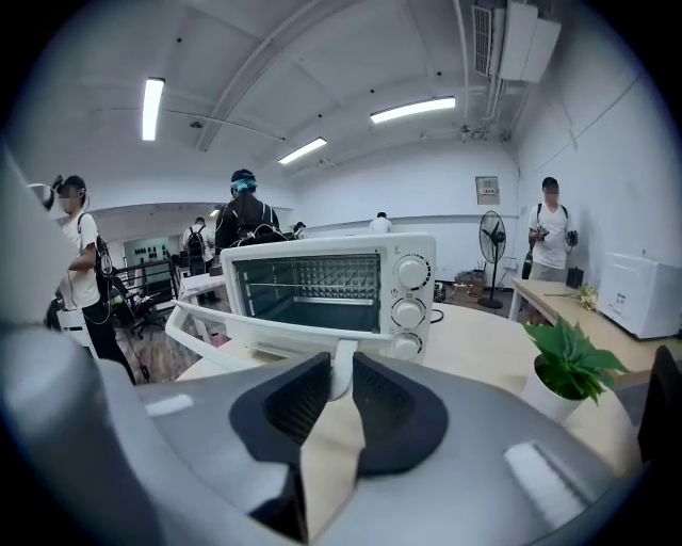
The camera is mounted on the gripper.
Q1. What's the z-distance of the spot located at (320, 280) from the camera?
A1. 0.54 m

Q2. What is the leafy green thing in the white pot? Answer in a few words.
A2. A potted plant

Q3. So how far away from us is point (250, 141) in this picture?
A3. 2.73 m

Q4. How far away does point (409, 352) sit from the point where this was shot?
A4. 0.23 m

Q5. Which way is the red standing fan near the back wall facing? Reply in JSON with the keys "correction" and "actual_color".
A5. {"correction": "The standing fan is not red.", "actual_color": "black"}

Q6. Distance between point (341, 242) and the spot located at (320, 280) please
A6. 0.31 m

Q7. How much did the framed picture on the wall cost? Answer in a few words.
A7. Can't tell from the photo

